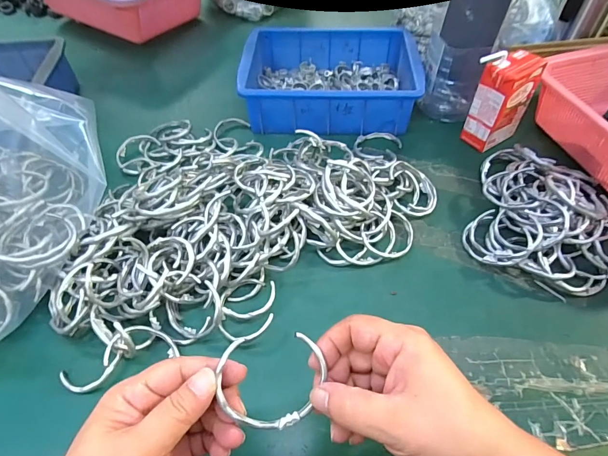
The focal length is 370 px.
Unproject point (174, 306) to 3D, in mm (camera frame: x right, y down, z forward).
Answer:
(-126, 77, 363)

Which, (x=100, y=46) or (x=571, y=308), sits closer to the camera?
(x=571, y=308)

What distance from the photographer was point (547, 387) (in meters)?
0.315

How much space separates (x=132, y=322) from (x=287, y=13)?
67.7 cm

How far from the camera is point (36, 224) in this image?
14.60 inches

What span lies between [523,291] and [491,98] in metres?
0.234

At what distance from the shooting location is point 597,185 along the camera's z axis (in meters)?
0.434

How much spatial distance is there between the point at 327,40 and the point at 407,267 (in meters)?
0.389

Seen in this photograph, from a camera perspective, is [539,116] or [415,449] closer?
[415,449]

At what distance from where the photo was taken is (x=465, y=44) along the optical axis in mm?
489

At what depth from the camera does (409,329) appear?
0.222m

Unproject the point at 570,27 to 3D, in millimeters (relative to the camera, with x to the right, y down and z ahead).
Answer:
(409, -309, 564)

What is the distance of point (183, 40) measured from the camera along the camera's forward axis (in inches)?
28.22

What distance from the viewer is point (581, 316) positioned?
35.4 centimetres

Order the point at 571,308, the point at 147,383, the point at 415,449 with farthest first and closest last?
the point at 571,308
the point at 147,383
the point at 415,449

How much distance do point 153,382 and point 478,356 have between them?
0.273m

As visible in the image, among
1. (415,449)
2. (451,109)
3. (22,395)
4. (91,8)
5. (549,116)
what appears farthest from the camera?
(91,8)

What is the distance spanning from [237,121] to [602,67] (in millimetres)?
509

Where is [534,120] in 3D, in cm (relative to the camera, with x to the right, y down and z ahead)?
(32.4, -15.1, 51.6)

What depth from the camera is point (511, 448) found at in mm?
191

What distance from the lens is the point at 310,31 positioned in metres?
0.569

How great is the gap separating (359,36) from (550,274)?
16.95 inches
